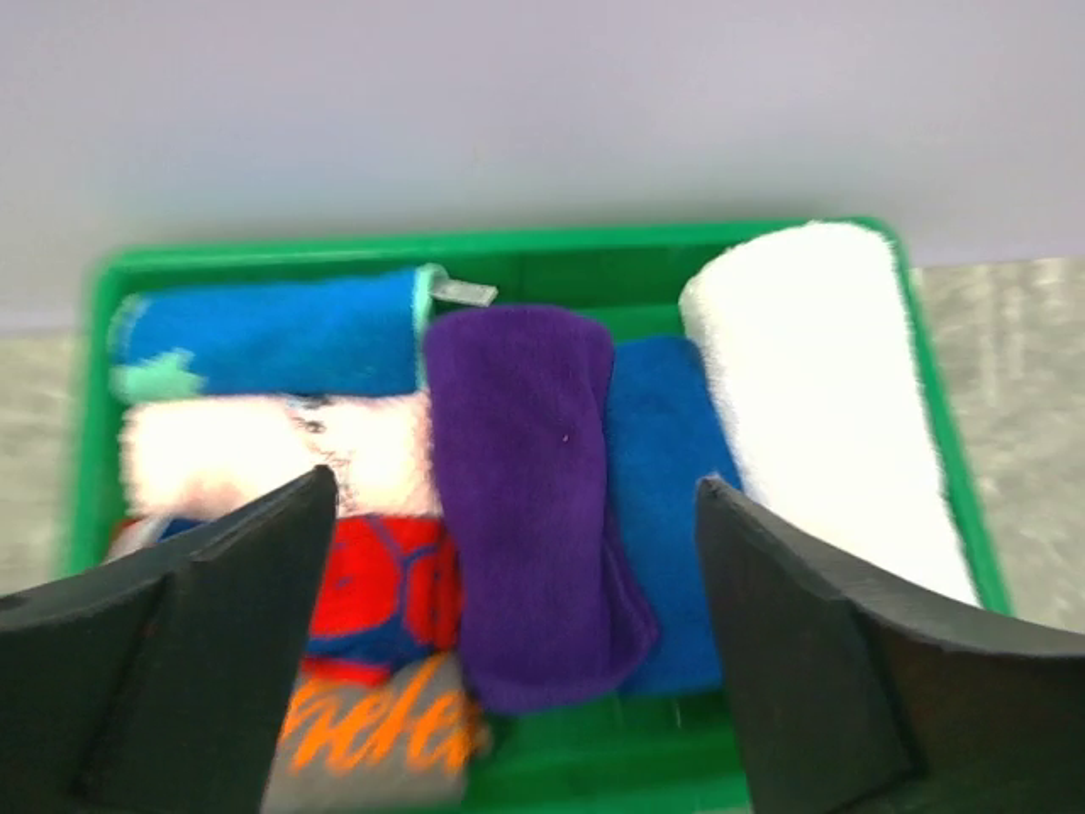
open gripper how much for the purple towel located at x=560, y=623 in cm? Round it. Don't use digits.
Seven centimetres

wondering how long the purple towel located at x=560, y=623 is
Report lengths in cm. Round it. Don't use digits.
Fifteen centimetres

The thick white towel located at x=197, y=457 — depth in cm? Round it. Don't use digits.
Twenty-seven centimetres

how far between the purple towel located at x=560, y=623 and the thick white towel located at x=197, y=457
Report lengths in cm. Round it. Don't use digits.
Sixteen centimetres

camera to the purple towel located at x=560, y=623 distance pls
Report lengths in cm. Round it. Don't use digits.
Twenty-five centimetres

